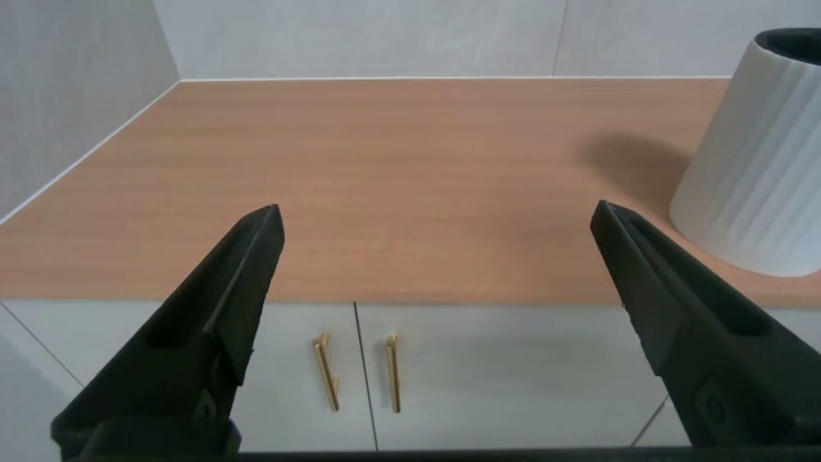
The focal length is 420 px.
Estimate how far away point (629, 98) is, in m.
0.788
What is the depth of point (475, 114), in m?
0.736
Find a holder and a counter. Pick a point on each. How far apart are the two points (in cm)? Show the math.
Holder: pixel (757, 154), depth ≈ 37.5 cm
Counter: pixel (411, 180), depth ≈ 56.1 cm
Gap in the image plane ≈ 31.7 cm
Depth gap = 56.1 - 37.5 = 18.6 cm
Total distance = √(gap in the image plane² + depth gap²) = √(31.7² + 18.6²) = 36.8 cm
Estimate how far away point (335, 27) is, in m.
0.813
